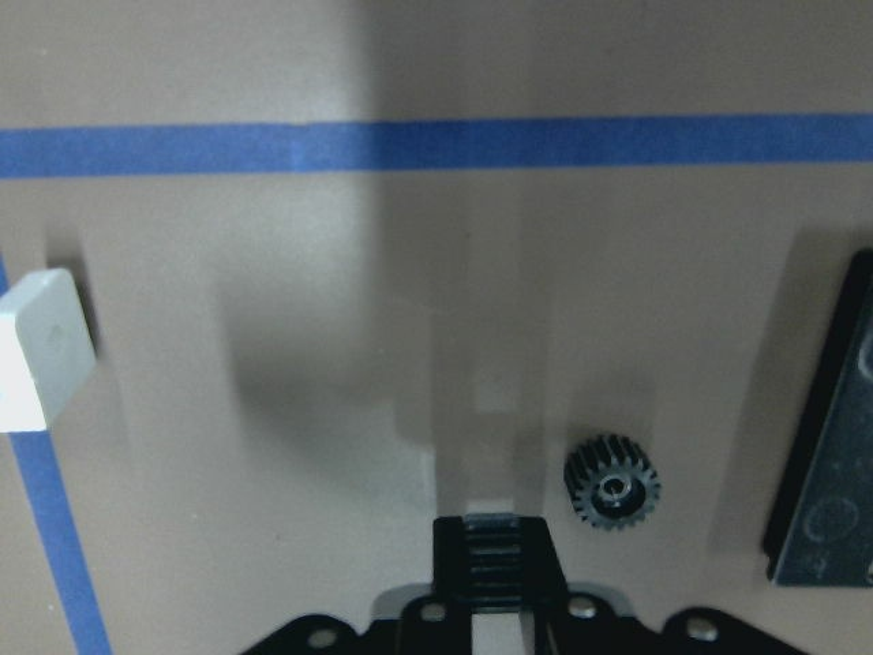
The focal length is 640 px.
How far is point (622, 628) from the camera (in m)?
0.106
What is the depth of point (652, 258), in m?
0.146
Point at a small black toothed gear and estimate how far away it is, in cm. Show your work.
Pixel: (614, 485)
Endpoints: (589, 440), (631, 524)
Span in pixels = √((631 − 589)² + (524 − 440)²) = 94 px
Actual span ≈ 2.3 cm
Depth = focal length × actual span ÷ span in pixels = 640 × 2.3 ÷ 94 = 15.7 cm
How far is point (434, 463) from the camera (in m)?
0.166
